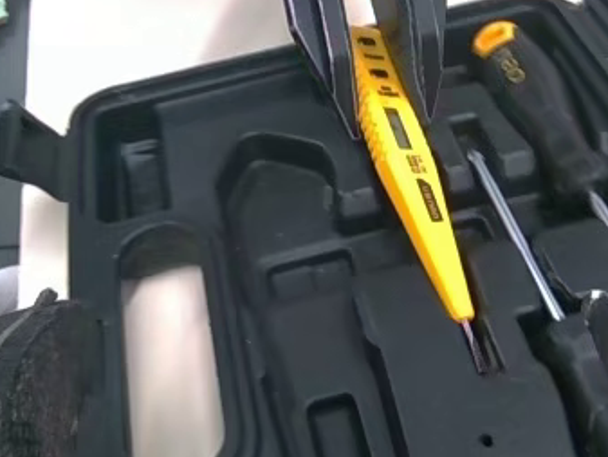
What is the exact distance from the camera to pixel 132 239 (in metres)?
0.217

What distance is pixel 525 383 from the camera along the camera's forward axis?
18.3 cm

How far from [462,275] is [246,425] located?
7.5 cm

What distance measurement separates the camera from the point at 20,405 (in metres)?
0.070

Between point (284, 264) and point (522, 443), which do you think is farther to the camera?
point (284, 264)

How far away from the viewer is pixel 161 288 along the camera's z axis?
9.11 inches

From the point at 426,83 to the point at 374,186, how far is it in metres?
0.040

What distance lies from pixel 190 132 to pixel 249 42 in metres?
0.078

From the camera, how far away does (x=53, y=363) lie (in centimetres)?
8.1

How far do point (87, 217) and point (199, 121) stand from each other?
57 millimetres

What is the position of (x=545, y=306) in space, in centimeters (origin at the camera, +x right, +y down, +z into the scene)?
(6.7, 2.2, 19.7)

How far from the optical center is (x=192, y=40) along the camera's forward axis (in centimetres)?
32.0

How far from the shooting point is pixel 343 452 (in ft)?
0.605

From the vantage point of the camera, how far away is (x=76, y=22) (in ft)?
1.118

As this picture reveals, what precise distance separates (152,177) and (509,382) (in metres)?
0.142

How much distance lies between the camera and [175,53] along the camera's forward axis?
316 millimetres

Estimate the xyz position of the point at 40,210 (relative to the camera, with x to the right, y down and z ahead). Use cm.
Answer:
(-9.9, -0.7, 26.4)

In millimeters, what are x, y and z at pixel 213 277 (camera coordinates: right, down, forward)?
(-27, 15, 209)

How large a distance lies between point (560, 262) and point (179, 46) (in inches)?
7.72

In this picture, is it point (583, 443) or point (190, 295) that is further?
point (190, 295)
